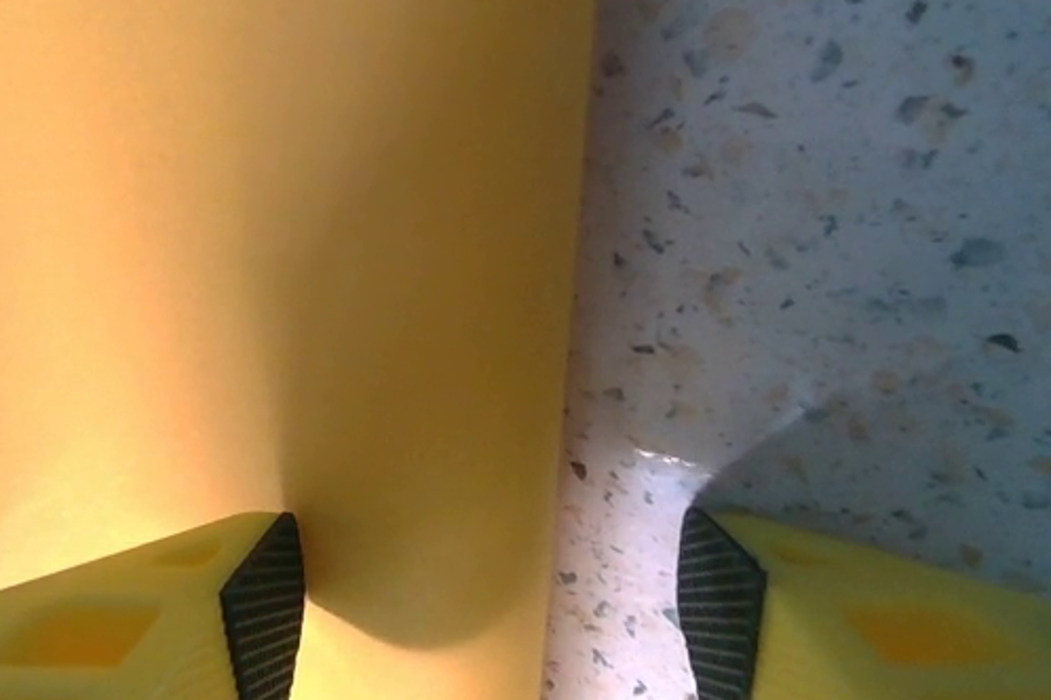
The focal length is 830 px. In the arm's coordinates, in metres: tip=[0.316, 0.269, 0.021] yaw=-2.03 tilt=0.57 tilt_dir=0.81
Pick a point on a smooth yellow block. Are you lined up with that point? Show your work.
Smooth yellow block: at (203, 26)
Going straight down, the gripper lands at: (494, 551)
Offset right in the image ≈ -0.024 m
Offset up in the image ≈ 0.057 m
Image right, in the arm's axes = (cos(yaw), sin(yaw)) = (cos(-2.03), sin(-2.03)) = (-0.443, -0.896)
Image up, in the arm's axes = (-sin(yaw), cos(yaw)) = (0.896, -0.443)
Move = offset right * image right + offset up * image up = -0.024 * (-0.443, -0.896) + 0.057 * (0.896, -0.443) = (0.062, -0.004) m
New position = tip + move = (0.316, 0.269) + (0.062, -0.004) = (0.378, 0.265) m
Distance to move = sqrt(0.062^2 + (-0.004)^2) = 0.062 m
Lined up (within 0.02 m)? 0.062 >= 0.02, so no
